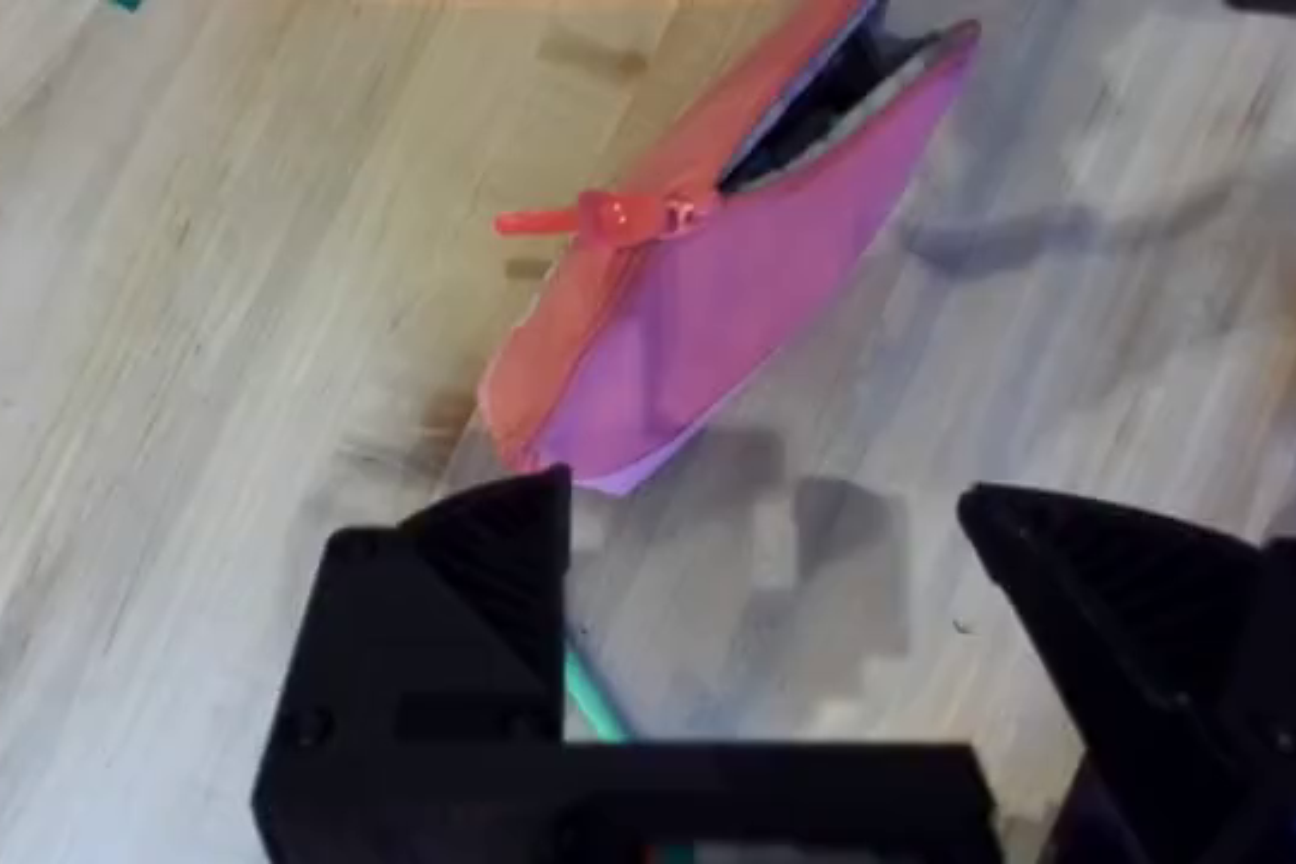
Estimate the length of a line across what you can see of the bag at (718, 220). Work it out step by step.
Real span: about 8.6 cm
Opposite edges: (649, 151), (811, 315)
Span in the image = sqrt((811 - 649)^2 + (315 - 151)^2) = 231 px
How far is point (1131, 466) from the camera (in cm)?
36.7
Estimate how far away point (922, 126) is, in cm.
29.9
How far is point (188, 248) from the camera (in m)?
0.372
